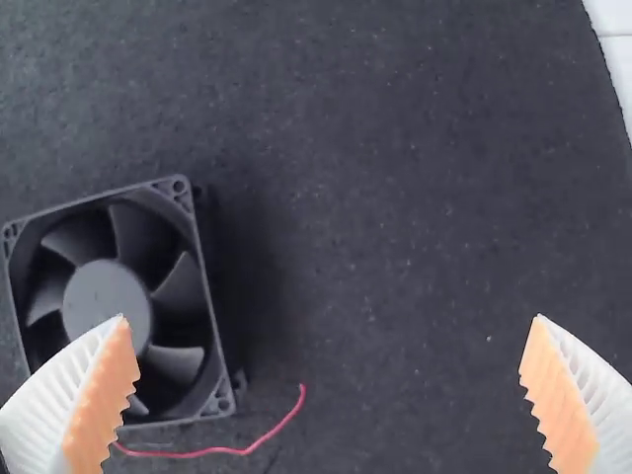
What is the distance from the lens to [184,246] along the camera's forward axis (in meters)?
0.205

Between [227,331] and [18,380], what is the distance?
0.124 meters

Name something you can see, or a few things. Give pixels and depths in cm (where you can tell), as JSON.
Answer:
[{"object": "fan", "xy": [108, 296], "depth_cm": 20.0}, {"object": "wire", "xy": [212, 449]}]

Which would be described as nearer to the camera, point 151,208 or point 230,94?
point 151,208

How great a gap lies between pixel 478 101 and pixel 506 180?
0.123 ft

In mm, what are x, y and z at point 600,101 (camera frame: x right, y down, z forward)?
(138, -73, 228)

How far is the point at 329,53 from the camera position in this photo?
0.752 feet

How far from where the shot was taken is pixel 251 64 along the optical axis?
9.02 inches

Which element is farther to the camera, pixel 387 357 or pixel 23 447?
pixel 387 357

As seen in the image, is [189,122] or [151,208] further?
[189,122]

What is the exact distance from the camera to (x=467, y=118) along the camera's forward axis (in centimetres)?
22.7

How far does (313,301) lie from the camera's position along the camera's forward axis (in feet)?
0.739

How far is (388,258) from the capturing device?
225mm

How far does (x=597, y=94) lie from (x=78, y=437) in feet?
0.842

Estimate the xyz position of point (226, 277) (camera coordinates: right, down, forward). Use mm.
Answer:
(-41, 12, 226)

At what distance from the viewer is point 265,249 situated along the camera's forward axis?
0.226m

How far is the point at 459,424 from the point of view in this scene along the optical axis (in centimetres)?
22.5

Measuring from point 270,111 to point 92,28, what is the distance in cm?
10.8
